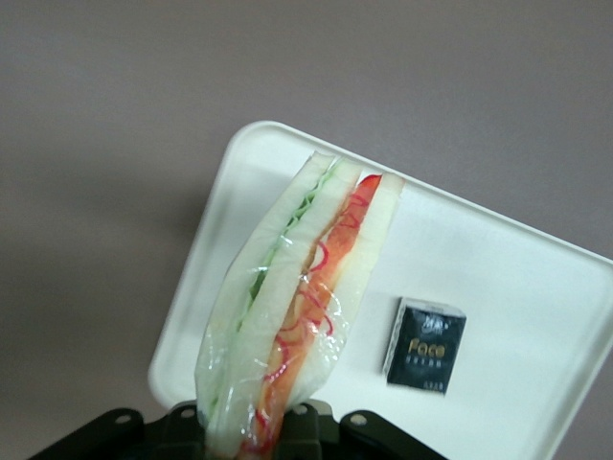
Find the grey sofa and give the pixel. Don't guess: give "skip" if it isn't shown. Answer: skip
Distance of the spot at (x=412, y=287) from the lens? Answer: 0.324m
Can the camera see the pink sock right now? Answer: no
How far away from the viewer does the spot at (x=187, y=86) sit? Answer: 0.300m
